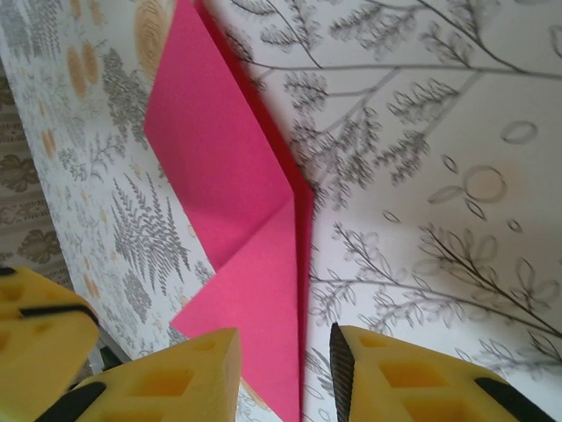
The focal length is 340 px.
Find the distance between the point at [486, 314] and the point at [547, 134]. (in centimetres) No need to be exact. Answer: 5 centimetres.
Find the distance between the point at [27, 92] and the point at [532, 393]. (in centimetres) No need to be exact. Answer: 57 centimetres.
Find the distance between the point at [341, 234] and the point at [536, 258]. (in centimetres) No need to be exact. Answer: 6 centimetres.
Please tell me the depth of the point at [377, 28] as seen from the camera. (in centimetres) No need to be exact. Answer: 9 centimetres.
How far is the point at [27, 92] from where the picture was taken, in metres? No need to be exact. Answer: 0.44 metres.
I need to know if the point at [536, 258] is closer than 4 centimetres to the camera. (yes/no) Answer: No.
